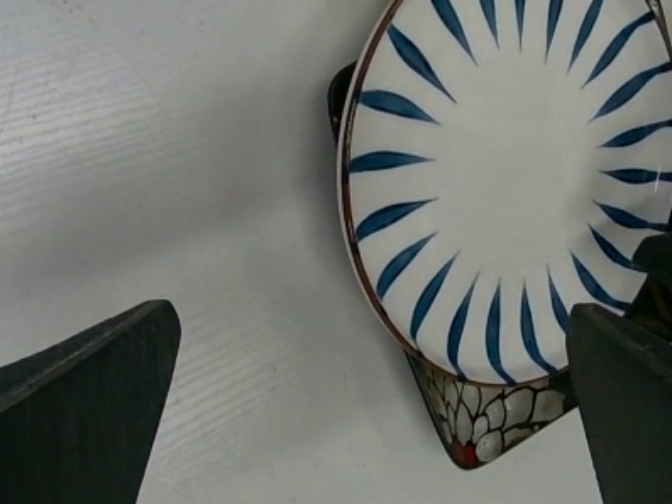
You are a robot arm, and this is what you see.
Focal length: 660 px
Operator: Do you see a striped plate anywhere?
Robot: yep
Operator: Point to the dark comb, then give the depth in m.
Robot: no dark comb in this image
